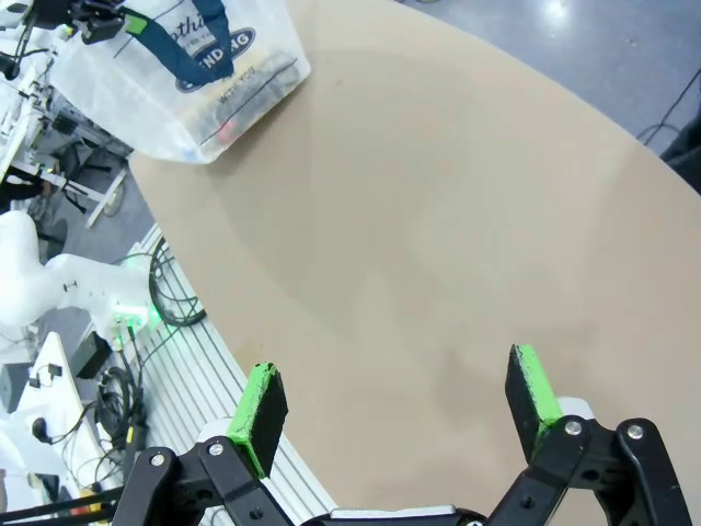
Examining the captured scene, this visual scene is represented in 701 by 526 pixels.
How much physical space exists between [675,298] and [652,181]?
14.7cm

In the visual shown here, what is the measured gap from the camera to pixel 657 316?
346 millimetres

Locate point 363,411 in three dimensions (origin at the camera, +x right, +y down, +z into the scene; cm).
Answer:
(2.3, 17.2, 48.1)

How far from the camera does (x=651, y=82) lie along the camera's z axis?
3.778 ft

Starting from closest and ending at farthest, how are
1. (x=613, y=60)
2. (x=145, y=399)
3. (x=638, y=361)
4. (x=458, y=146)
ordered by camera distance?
(x=638, y=361)
(x=458, y=146)
(x=145, y=399)
(x=613, y=60)

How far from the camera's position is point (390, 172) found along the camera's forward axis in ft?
1.827

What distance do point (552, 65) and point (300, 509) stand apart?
5.900 feet

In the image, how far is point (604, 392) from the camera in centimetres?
35.7

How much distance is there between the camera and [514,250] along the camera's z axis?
1.469ft

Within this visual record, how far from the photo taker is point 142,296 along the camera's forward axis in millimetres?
869

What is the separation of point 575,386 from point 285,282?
1.371ft

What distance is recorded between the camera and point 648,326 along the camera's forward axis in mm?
350

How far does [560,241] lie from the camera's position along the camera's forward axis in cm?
42.4

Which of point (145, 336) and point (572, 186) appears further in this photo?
point (145, 336)

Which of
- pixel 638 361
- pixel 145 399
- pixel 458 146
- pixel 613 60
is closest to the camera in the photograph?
pixel 638 361

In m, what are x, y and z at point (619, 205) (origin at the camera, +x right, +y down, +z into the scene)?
(0.330, -0.083, 0.397)

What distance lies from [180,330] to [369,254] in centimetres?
47.5

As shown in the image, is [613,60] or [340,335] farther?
[613,60]

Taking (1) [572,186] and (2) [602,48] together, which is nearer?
(1) [572,186]

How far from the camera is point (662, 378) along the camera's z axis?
12.87 inches

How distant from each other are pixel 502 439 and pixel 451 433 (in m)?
0.059

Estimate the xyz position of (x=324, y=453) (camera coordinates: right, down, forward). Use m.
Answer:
(-0.026, 0.233, 0.488)

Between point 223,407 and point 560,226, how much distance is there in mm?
627
